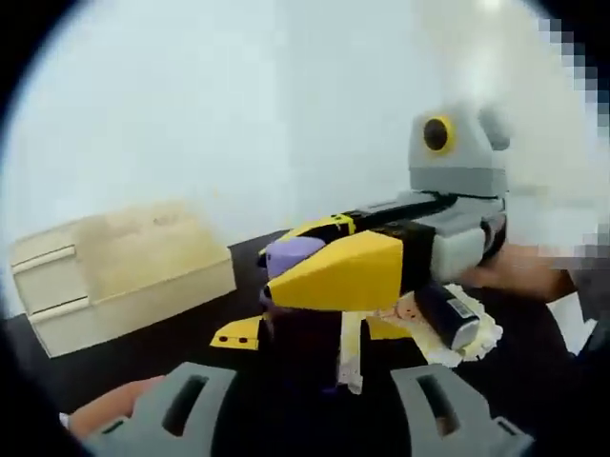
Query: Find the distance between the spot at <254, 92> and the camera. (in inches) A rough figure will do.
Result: 20 inches.
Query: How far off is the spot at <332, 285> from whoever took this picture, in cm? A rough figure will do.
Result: 6 centimetres.
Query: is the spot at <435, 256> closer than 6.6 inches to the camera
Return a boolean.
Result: True
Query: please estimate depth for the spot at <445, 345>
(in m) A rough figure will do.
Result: 0.12 metres.
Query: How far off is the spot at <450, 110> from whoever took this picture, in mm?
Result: 90 millimetres.
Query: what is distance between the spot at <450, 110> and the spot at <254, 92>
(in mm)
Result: 606 millimetres.
